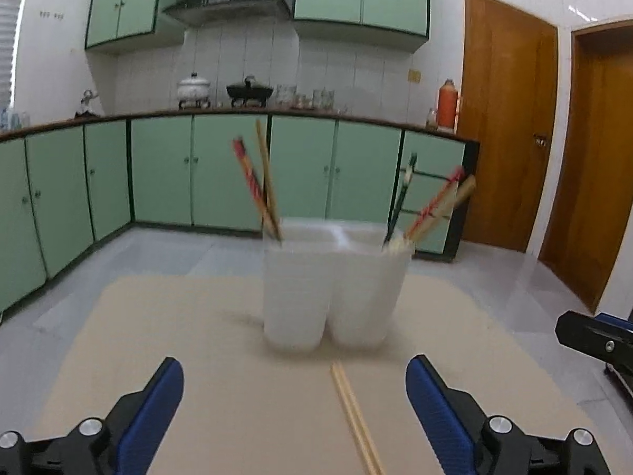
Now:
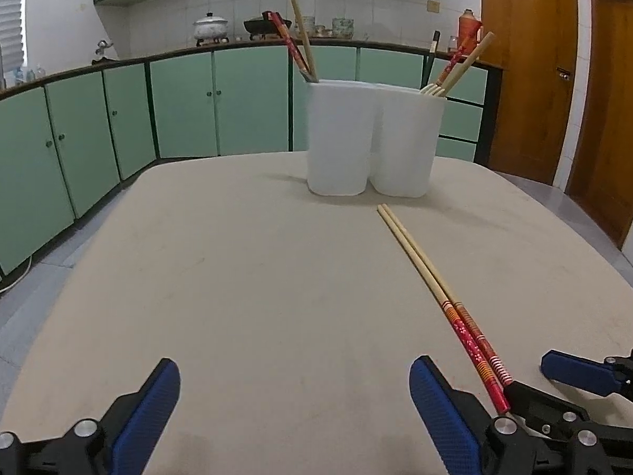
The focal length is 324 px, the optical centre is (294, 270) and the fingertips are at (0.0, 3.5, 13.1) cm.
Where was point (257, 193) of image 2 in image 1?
[216, 341]
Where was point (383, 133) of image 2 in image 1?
[342, 291]
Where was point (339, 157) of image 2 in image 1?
[297, 317]
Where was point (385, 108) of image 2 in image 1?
[345, 270]
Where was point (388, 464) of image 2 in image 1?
out of view
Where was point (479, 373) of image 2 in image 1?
out of view
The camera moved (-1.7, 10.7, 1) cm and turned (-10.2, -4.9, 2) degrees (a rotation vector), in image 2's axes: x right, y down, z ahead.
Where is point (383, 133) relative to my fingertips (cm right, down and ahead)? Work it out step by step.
Match in image 1: (342, 291)
Lens distortion: too large to triangulate
Estimated depth ≈ 30.4 cm
Right of the camera ≈ 9.2 cm
Down from the camera ≈ -14.1 cm
From the fingertips = (right, down, depth) − fingertips = (9.2, -14.1, 30.4) − (0.0, 3.5, 13.1) = (9.2, -17.6, 17.3) cm
Between the fingers? no
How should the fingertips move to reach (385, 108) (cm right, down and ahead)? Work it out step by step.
Match in image 1: (345, 270)
Lens distortion: too large to triangulate
Estimated depth ≈ 28.5 cm
Right of the camera ≈ 9.1 cm
Down from the camera ≈ -16.1 cm
From the fingertips = (right, down, depth) − fingertips = (9.1, -16.1, 28.5) − (0.0, 3.5, 13.1) = (9.1, -19.6, 15.4) cm
Between the fingers? no
